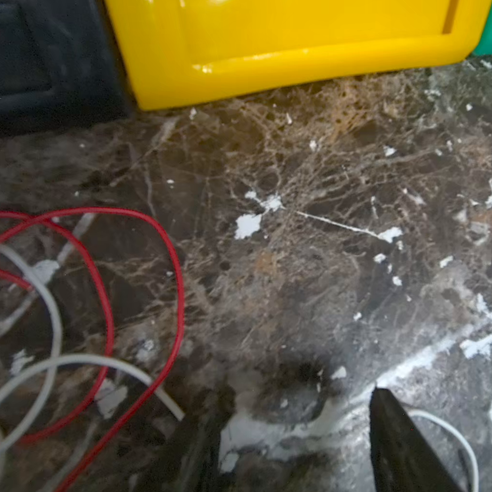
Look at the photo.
**Question:** What is the depth gap between the gripper fingertips and the yellow bin at pixel x=235, y=15, along the approach direction only (cm)? Answer in JSON.
**Answer:** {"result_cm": 3.7}

**Question:** What is the depth gap between the gripper fingertips and the marble at pixel x=479, y=234, along the approach direction only (cm)? Answer in JSON.
**Answer:** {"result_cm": 6.0}

**Question:** Would the gripper have to move left or right to meet the marble at pixel x=479, y=234? Answer in JSON.
**Answer:** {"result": "right"}

**Question:** need to line up on the yellow bin at pixel x=235, y=15, how much each way
I need it in cm. Answer in JSON. Positive means right and up.
**Answer:** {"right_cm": -1.5, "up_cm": 9.5}

